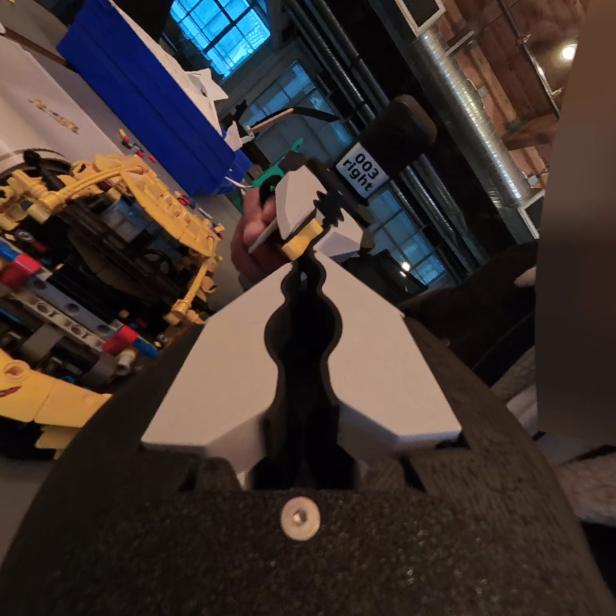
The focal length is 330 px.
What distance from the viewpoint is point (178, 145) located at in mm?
495

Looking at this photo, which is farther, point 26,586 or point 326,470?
point 326,470

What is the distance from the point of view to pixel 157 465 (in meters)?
0.06

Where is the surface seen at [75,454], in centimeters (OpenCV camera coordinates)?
(-4.3, 2.7, 6.4)

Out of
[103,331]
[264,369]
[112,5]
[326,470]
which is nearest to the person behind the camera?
[264,369]

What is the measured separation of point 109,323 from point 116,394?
101 millimetres

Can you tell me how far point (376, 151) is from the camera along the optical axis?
26.0 cm

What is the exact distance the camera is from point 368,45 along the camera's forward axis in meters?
4.74

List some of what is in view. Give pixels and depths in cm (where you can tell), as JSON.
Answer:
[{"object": "thin black pin", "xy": [303, 264]}, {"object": "half-built yellow car", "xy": [54, 277], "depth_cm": 14.6}]

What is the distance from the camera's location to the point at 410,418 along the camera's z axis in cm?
7.0

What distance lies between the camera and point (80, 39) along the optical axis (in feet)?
1.45

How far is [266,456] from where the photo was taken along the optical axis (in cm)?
7.8

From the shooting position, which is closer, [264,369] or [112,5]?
[264,369]

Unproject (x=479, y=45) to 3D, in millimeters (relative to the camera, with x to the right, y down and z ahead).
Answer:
(1922, -2954, 3548)

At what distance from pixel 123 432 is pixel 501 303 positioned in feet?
1.27

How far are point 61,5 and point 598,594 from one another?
0.93 meters

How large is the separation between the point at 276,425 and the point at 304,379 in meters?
0.28

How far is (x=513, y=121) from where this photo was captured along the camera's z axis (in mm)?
3866
